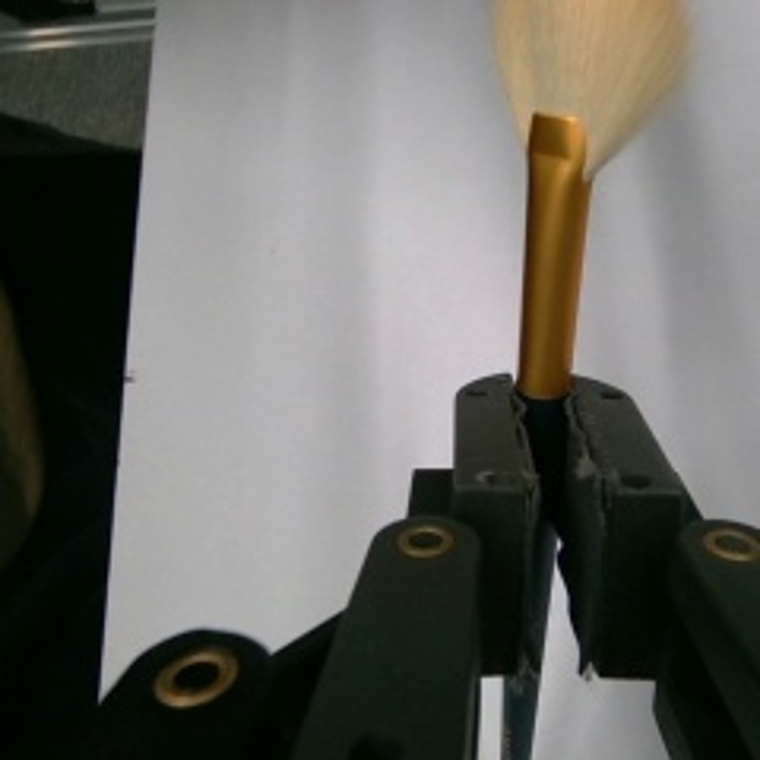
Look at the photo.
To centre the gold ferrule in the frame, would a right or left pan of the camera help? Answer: right
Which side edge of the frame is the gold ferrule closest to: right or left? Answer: right
